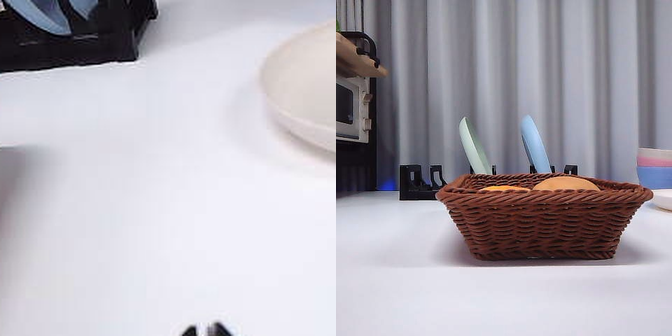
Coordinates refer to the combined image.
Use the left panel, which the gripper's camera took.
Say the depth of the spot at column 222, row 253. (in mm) around 327 mm
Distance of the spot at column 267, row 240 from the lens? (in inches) around 13.0 in
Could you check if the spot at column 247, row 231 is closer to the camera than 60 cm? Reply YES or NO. YES
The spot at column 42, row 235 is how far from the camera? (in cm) around 37.2 cm
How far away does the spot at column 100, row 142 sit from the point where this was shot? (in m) around 0.461 m
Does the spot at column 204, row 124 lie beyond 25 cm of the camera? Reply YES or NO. YES
